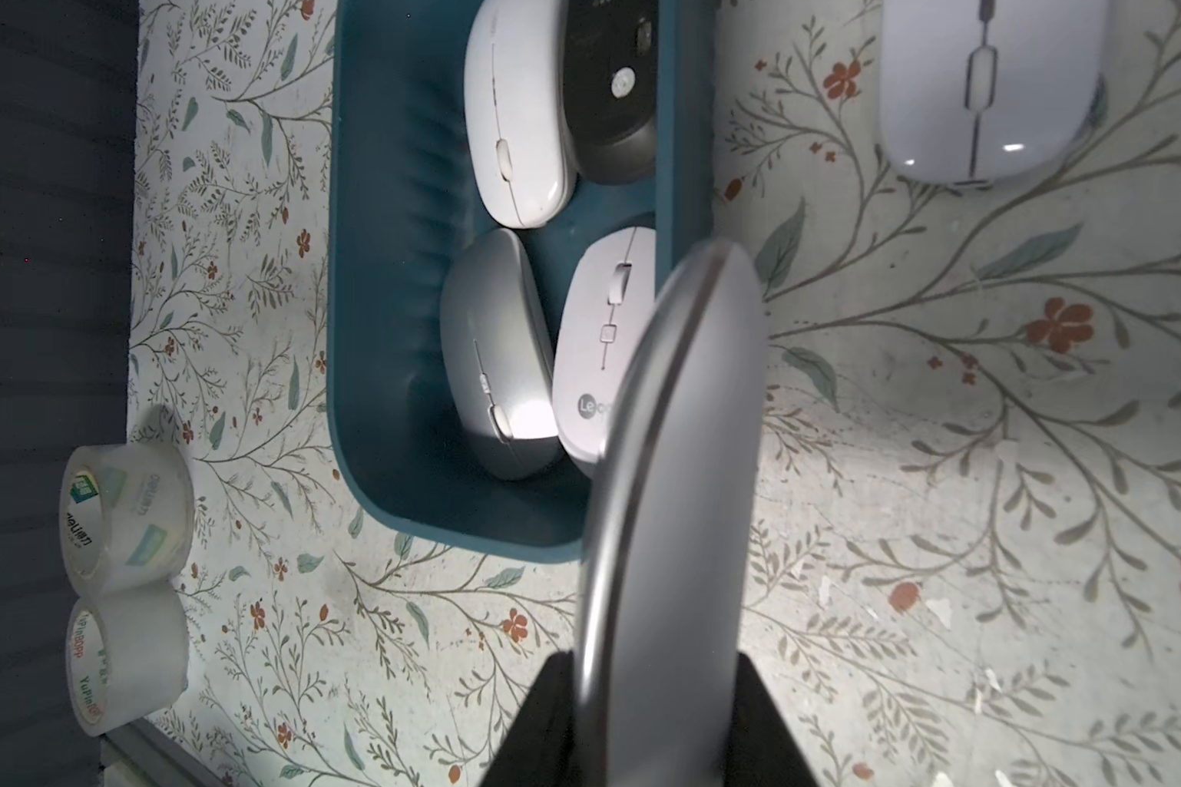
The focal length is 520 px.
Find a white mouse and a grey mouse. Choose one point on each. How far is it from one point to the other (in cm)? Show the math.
White mouse: at (514, 47), depth ≈ 21.3 cm
Grey mouse: at (494, 325), depth ≈ 22.8 cm
Gap in the image plane ≈ 10.6 cm
Depth gap = 22.8 - 21.3 = 1.5 cm
Distance = √(gap in the image plane² + depth gap²) = √(10.6² + 1.5²) = 10.7 cm
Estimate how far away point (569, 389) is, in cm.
20.2
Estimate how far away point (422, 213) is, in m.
0.251
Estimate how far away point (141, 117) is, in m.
0.470
